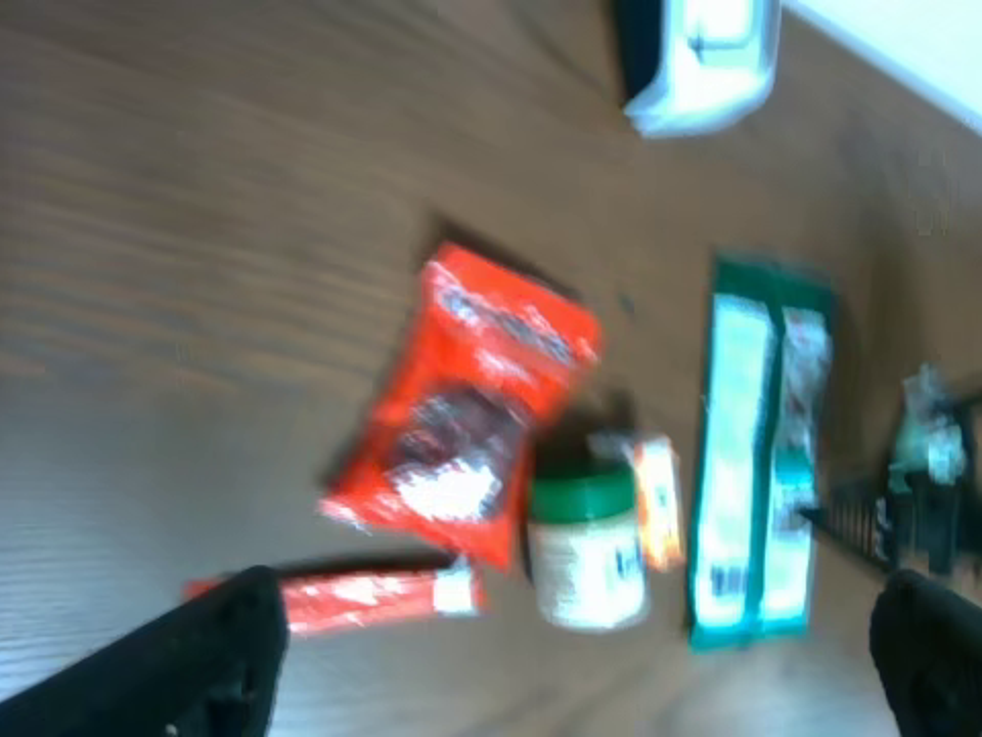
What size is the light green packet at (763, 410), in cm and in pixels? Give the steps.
Real size ≈ 30.6 cm
Edges: (743, 643), (776, 264)
Apparent size = √((776 − 743)² + (643 − 264)²) = 380 px
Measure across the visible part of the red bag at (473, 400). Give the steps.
Real size ≈ 15.3 cm
Edges: (415, 533), (527, 278)
Apparent size = √((527 − 415)² + (533 − 278)²) = 279 px
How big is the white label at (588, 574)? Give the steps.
Real size ≈ 6.3 cm
Edges: (535, 580), (643, 568)
Apparent size = √((643 − 535)² + (580 − 568)²) = 109 px
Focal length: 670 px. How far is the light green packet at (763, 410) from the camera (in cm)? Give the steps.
Depth = focal length × real size / apparent size = 670 × 30.6 / 380 = 54.0 cm
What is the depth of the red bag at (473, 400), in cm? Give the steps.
Depth = focal length × real size / apparent size = 670 × 15.3 / 279 = 36.7 cm
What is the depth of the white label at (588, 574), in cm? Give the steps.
Depth = focal length × real size / apparent size = 670 × 6.3 / 109 = 38.7 cm
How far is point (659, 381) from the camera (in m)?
0.478
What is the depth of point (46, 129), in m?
0.279
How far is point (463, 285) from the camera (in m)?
0.361
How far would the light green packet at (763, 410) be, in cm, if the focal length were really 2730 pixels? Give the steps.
Depth = focal length × real size / apparent size = 2730 × 30.6 / 380 = 219.8 cm
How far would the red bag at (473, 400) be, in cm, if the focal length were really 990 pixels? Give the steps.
Depth = focal length × real size / apparent size = 990 × 15.3 / 279 = 54.3 cm
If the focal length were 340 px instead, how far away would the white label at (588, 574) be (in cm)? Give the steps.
Depth = focal length × real size / apparent size = 340 × 6.3 / 109 = 19.7 cm
